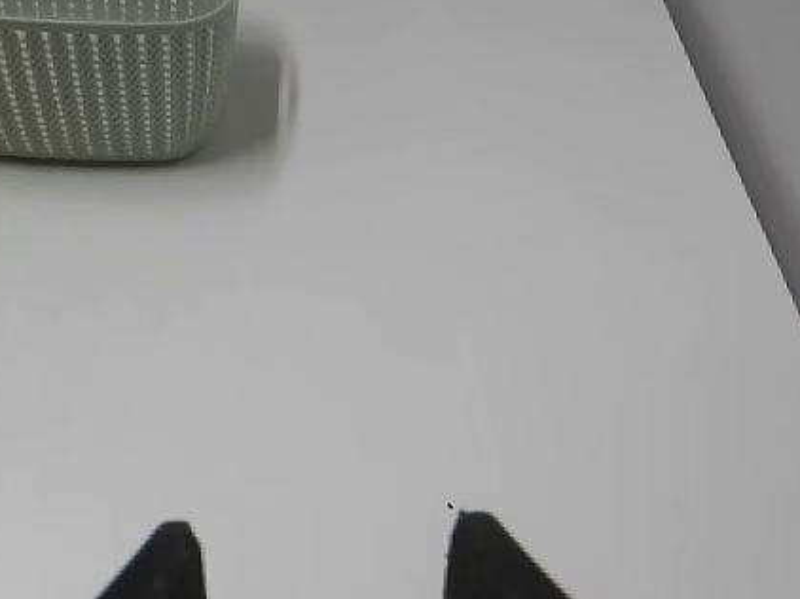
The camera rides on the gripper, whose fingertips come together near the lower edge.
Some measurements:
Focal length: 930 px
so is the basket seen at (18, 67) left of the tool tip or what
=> yep
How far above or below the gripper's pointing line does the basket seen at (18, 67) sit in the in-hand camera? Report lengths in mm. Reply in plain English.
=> Offset is 31 mm up.
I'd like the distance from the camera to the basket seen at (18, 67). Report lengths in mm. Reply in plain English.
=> About 450 mm.
